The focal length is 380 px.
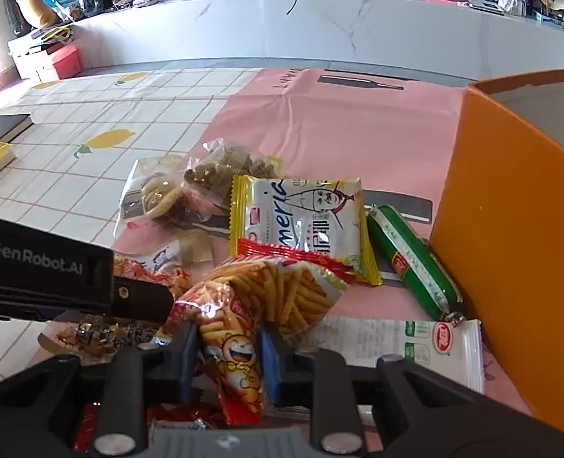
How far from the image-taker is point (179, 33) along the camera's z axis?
1646 millimetres

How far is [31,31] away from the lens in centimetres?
186.4

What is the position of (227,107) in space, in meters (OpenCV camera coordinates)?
(-0.055, -0.128, 0.391)

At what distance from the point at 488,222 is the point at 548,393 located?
0.296ft

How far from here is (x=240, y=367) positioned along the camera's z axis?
0.122m

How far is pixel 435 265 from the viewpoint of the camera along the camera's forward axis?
20.3 centimetres

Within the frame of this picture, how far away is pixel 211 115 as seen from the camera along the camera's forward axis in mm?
384

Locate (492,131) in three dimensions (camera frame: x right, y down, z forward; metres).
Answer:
(0.091, -0.042, 0.145)

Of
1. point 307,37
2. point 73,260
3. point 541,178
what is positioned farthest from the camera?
point 307,37

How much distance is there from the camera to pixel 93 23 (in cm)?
169.0

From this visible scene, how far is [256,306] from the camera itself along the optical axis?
14.3 centimetres

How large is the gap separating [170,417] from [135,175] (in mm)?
179

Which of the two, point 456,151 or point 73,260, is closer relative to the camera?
point 73,260

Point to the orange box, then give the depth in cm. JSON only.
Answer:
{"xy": [546, 224], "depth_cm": 13.1}

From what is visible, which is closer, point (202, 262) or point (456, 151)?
point (456, 151)

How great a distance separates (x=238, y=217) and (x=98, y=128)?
268mm

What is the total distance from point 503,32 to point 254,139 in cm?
147.3

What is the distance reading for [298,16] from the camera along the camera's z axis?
1462mm
